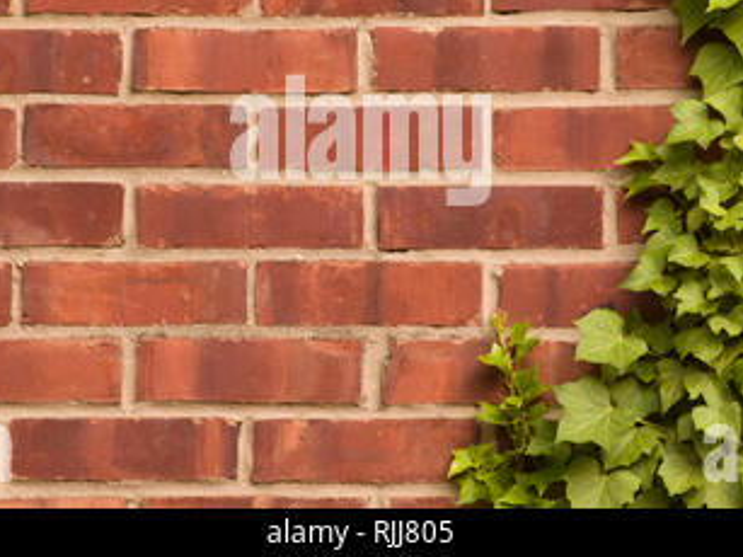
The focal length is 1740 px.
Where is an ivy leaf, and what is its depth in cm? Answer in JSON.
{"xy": [591, 415], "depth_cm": 153.5}
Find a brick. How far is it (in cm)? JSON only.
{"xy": [487, 59], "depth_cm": 155.7}
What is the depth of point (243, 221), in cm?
156.0
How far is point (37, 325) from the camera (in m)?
1.565
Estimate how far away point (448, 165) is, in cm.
155.9
